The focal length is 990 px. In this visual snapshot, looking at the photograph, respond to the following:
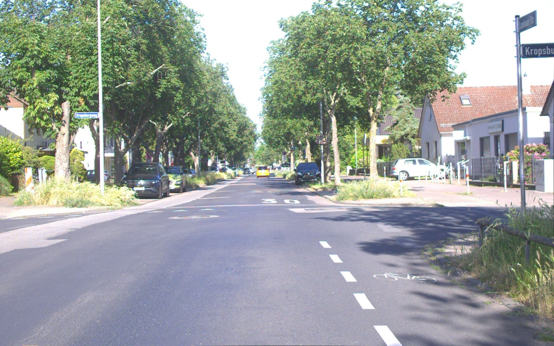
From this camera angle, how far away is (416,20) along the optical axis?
114ft

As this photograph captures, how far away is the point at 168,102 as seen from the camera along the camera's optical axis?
54.2 metres

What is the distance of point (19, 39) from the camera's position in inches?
1439

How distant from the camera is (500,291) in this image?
1086cm

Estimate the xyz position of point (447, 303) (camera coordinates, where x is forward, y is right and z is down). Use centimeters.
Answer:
(1030, 180, 138)

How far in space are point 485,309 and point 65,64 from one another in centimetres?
3009

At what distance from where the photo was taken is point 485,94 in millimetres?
71161

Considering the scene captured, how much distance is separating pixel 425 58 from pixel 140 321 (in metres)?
26.0

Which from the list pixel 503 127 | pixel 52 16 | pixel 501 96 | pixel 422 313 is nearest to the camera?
pixel 422 313

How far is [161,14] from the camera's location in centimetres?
4671

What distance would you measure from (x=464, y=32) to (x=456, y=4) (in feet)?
12.6

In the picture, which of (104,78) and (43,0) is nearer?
(104,78)

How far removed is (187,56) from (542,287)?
44771mm

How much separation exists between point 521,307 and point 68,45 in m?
32.9

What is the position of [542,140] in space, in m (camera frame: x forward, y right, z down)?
(46.25, 12.51, -1.36)

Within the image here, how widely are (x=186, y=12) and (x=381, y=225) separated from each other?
29.2 metres

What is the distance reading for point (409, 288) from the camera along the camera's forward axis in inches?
444

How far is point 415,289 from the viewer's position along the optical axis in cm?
1124

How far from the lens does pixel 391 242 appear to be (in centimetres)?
1683

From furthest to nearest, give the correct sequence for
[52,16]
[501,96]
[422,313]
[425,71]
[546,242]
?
[501,96] → [52,16] → [425,71] → [546,242] → [422,313]

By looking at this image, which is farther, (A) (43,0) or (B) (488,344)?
(A) (43,0)

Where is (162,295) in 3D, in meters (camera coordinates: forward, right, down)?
(10.58, -1.21, 1.35)

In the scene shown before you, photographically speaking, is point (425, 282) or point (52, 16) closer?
point (425, 282)
